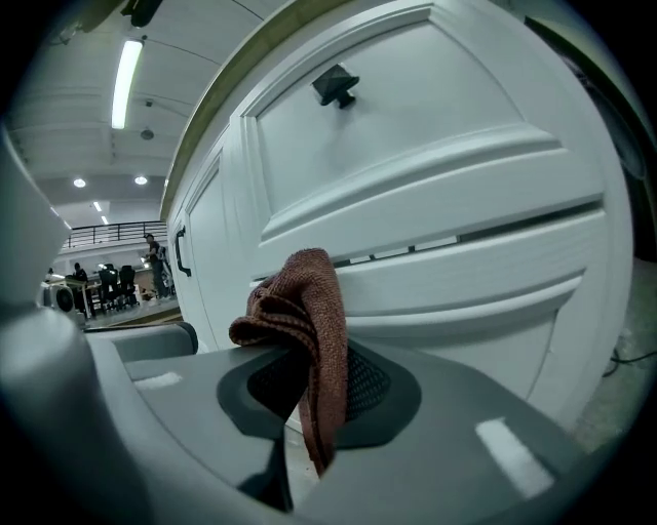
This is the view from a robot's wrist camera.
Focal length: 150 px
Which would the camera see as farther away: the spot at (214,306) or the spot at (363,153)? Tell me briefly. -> That's the spot at (214,306).
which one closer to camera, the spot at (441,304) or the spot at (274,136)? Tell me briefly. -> It looks like the spot at (441,304) is nearer.
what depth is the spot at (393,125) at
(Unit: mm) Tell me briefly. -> I'd estimate 72 mm.
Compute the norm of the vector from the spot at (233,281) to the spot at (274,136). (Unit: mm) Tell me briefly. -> That's roughly 175 mm.
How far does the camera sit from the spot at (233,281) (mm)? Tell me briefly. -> I'd say 184 mm.
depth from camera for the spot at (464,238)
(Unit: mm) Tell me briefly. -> The depth is 62 mm.
